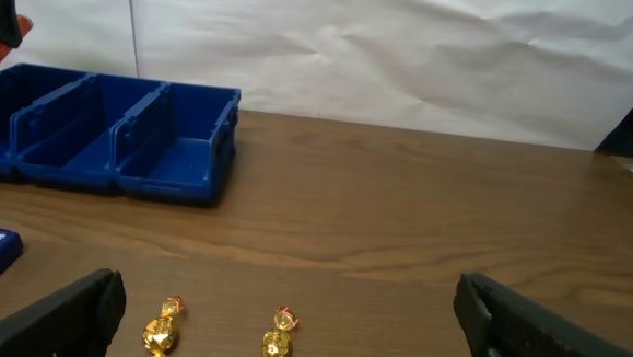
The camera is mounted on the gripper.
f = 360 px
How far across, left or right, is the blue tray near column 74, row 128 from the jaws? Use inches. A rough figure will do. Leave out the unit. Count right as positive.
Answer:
-11
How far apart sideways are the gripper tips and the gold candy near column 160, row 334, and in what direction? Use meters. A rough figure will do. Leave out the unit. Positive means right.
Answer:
-0.09
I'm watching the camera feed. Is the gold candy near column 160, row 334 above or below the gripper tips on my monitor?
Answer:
below
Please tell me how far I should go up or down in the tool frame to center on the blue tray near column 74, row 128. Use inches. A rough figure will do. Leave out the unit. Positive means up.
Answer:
-4
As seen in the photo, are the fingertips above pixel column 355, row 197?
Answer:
no
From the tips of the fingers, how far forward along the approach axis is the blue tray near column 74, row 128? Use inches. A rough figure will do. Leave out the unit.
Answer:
13
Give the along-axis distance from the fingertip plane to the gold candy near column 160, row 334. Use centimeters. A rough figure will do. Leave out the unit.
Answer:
9
